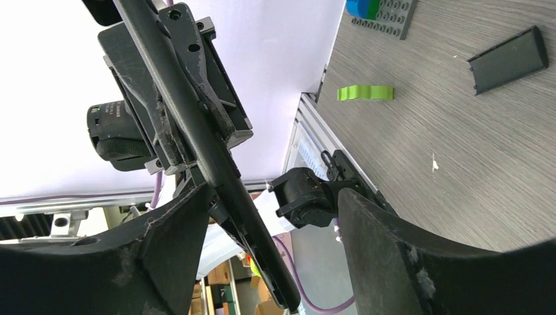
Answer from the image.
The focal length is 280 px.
At what distance from the camera does the spot at pixel (460, 179) appear?
Approx. 0.316 m.
How much farther from the viewer is the spot at pixel (238, 273) than the spot at pixel (495, 20)?
Approx. 3.529 m.
What's the additional depth of the spot at pixel (233, 176) compared with the spot at pixel (410, 264)?
Approx. 0.049 m.
Camera distance of the spot at pixel (393, 161)?
Approx. 0.415 m.
I'd like the distance from the camera to the spot at pixel (302, 163).
Approx. 0.714 m.
